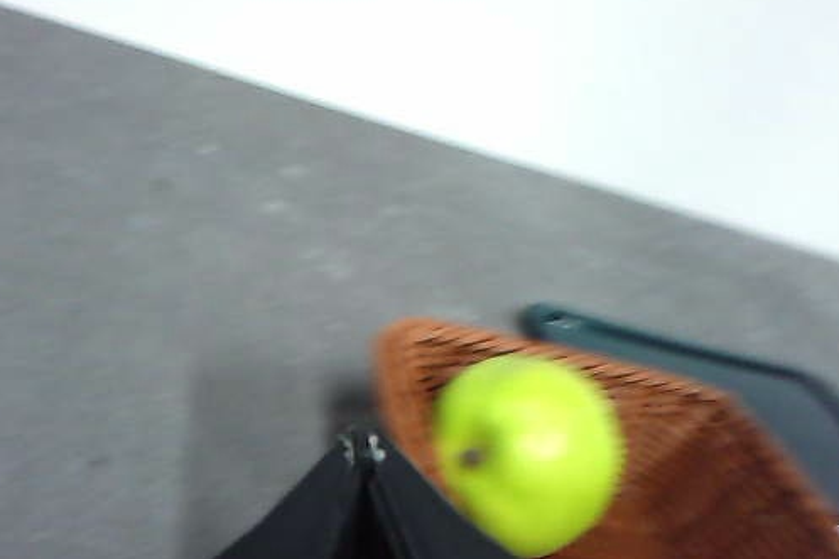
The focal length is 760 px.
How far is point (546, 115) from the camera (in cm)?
81.1
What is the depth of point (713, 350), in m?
0.58
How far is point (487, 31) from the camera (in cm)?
75.0
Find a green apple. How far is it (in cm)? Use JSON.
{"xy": [529, 443], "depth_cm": 26.0}
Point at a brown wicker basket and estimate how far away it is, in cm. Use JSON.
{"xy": [713, 517], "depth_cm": 34.7}
